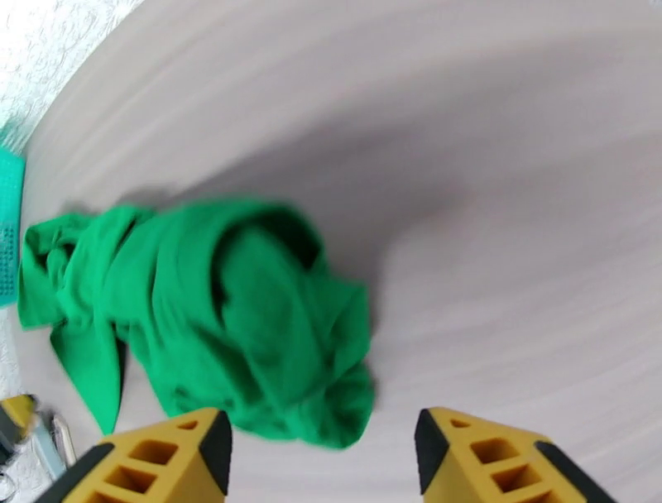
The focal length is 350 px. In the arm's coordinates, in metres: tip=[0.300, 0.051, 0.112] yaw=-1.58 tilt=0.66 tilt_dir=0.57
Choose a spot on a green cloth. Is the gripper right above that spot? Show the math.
Green cloth: at (244, 332)
Spot straight below the gripper: (407, 354)
Gap right in the picture ≈ -0.055 m
Gap up in the picture ≈ 0.019 m
Picture right, in the arm's axes = (cos(yaw), sin(yaw)) = (cos(-1.58), sin(-1.58)) = (-0.009, -1.000)
Picture up, in the arm's axes = (-sin(yaw), cos(yaw)) = (1.000, -0.009)
Move = gap right × picture right + gap up × picture up = -0.055 × (-0.009, -1.000) + 0.019 × (1.000, -0.009) = (0.019, 0.055) m
New position = tip + move = (0.300, 0.051) + (0.019, 0.055) = (0.319, 0.106) m
Length of the move = √(0.019² + 0.055²) = 0.058 m
Lined up (within 0.02 m)? 0.058 ≥ 0.02, so no
